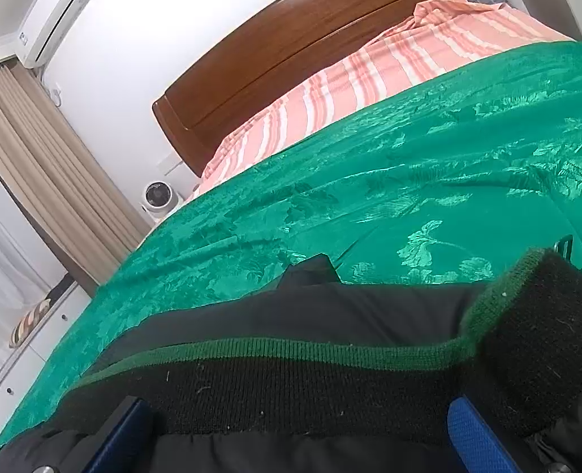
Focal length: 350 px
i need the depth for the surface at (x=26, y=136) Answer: Its depth is about 1.78 meters.
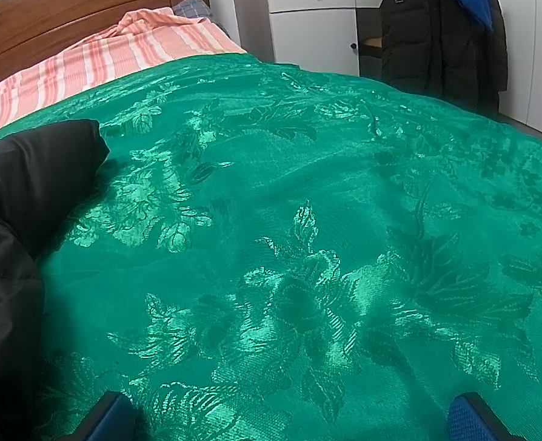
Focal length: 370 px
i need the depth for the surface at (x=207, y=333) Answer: Its depth is about 0.12 meters.
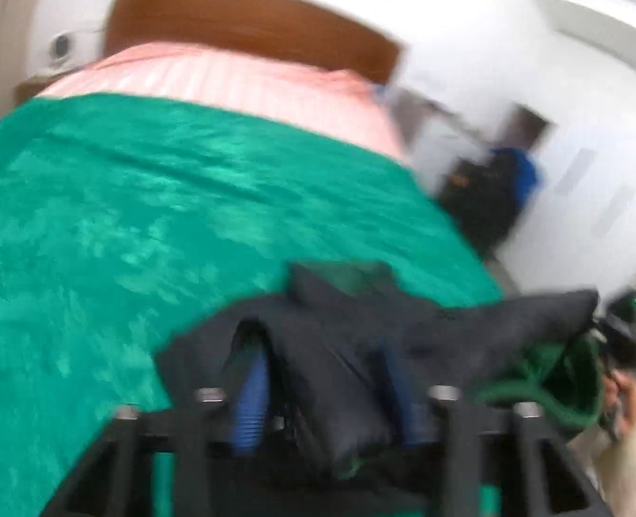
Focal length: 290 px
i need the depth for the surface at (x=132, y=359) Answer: Its depth is about 0.29 meters.
